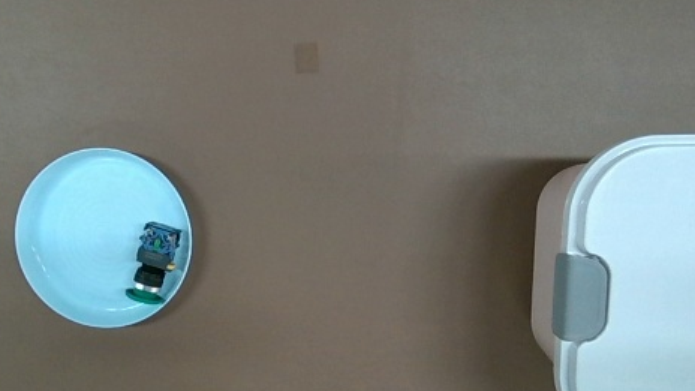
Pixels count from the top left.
Is the light blue plate's width bigger than 9 inches? -> No.
Can you tell how far the light blue plate is from the camera? Use inches. -> 23.7
